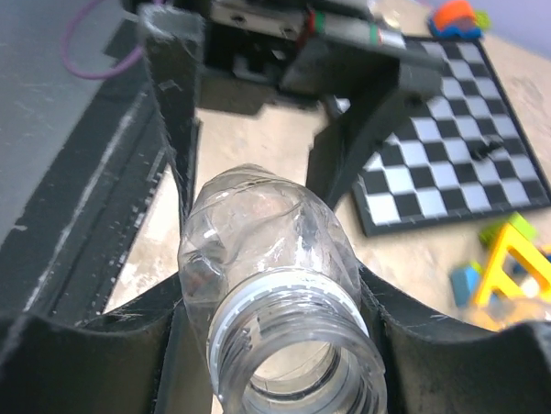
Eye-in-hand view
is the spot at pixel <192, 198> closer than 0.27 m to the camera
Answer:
Yep.
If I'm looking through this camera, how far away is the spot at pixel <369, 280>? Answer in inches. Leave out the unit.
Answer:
4.2
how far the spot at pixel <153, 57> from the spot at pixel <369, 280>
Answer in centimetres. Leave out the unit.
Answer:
10.7
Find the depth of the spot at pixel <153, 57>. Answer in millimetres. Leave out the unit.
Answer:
131
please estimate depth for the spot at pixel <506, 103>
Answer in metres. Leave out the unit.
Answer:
0.562
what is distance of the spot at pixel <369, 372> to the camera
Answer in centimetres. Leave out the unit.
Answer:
8.0
